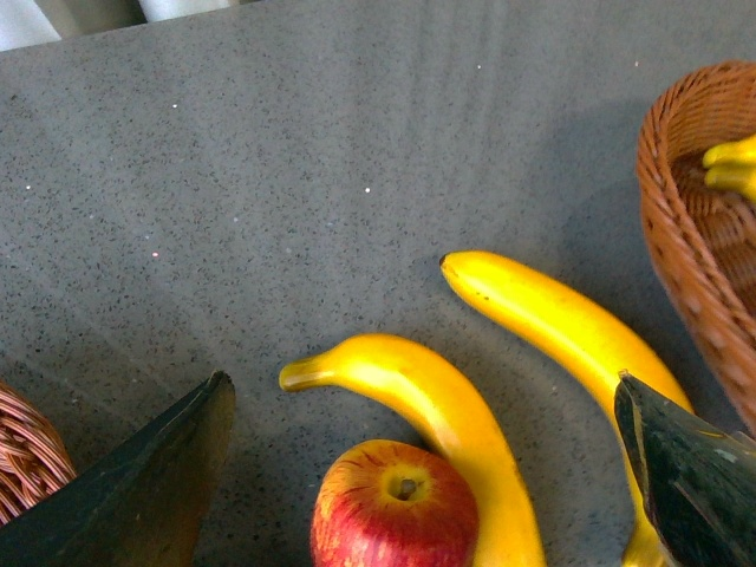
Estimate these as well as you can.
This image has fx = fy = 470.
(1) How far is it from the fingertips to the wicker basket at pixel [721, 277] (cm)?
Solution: roughly 21.0cm
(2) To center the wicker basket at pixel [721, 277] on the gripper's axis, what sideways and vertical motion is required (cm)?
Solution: 16.3cm right and 4.1cm down
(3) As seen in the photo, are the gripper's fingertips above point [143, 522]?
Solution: yes
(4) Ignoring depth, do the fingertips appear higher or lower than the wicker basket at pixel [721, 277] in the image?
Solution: lower
